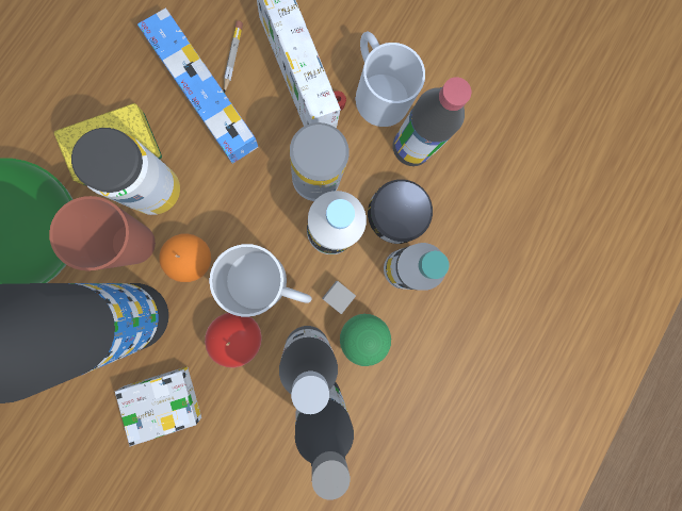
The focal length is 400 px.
depth from camera for the pencil located at x=232, y=54
Report lengths in cm.
55.7

Between the jar located at x=125, y=171 and the box located at x=298, y=62, which is further from where the shot was taken?
box

Distance from the jar located at x=125, y=171 to the point at x=452, y=363 (cm)?
46.9

What's the depth of the bottle located at x=416, y=267 in this frame (cm)?
44.9

Let me know the depth of the point at x=252, y=351. Report lengths in cm.
49.2

what is distance of the point at x=386, y=269 to the camera
Report lengths in cm.
54.9

How far off is the box located at x=298, y=62 from the bottle located at x=416, y=267 (cm)?
28.5

